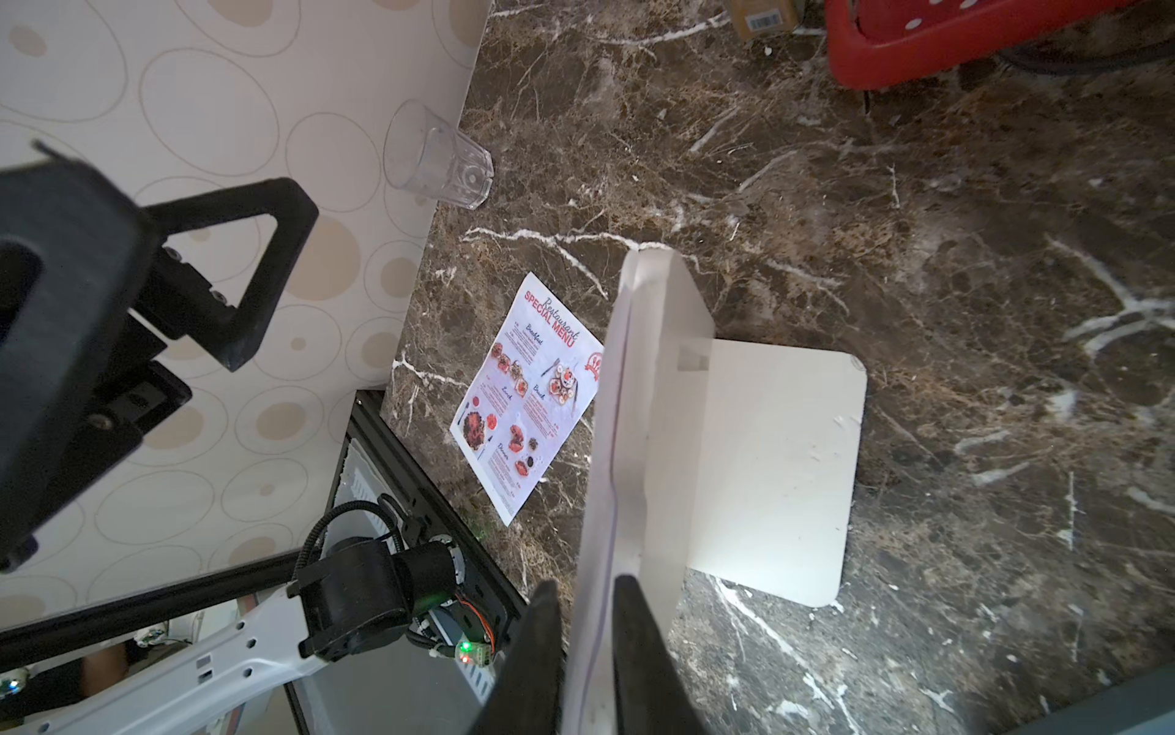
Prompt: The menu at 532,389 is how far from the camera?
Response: 16.3 in

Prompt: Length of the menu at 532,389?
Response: 8.1 in

